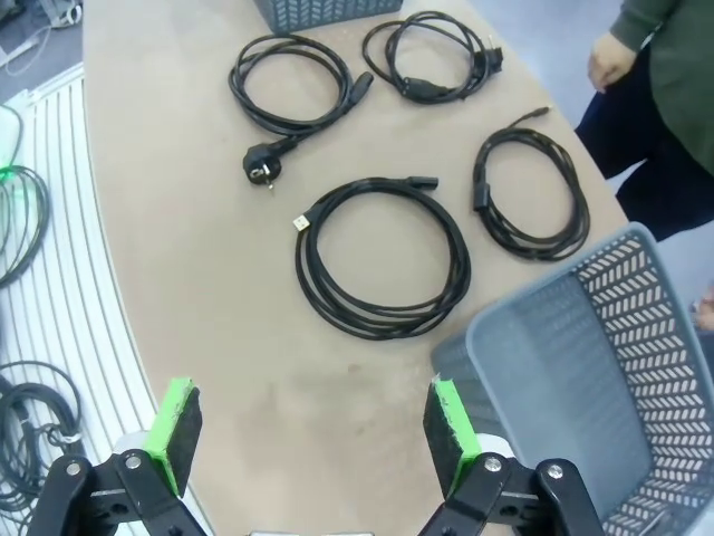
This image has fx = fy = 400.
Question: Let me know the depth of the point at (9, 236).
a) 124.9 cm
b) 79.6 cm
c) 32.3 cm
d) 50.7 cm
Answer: d

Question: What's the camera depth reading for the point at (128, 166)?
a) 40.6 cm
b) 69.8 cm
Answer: a

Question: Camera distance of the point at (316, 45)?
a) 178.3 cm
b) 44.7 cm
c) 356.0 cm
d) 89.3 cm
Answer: b

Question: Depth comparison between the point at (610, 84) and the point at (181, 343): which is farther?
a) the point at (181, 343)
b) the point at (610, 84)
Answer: b

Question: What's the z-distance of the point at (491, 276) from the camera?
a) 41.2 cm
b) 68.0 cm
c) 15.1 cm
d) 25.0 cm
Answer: a

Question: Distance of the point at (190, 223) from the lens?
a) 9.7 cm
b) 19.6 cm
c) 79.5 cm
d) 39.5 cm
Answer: d

